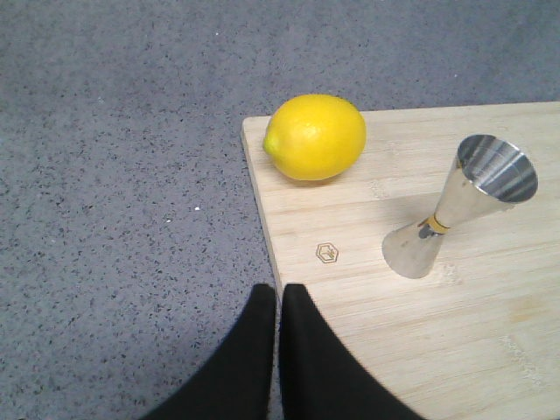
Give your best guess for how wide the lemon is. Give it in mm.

About 78 mm

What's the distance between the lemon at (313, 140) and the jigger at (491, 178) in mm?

About 116 mm

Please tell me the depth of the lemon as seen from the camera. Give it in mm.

About 306 mm

